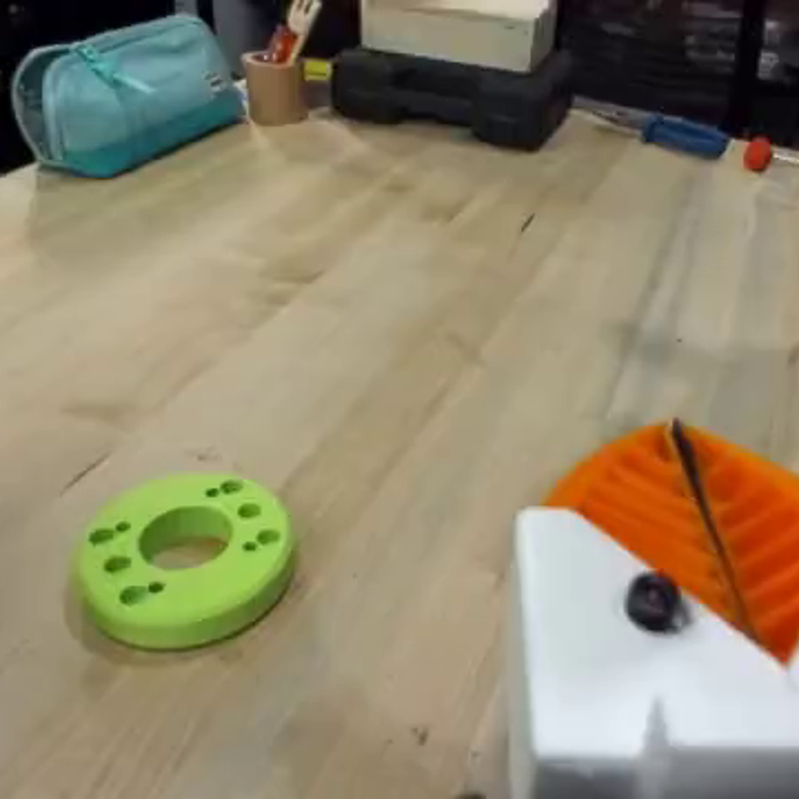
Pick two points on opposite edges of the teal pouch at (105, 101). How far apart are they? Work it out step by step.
Physical size ≈ 20.0 cm
Opposite edges: (20, 130), (224, 62)
Apparent size = √((224 - 20)² + (130 - 62)²) = 215 px
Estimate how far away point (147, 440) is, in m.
0.418
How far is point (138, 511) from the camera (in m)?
0.350
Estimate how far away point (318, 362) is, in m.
0.485
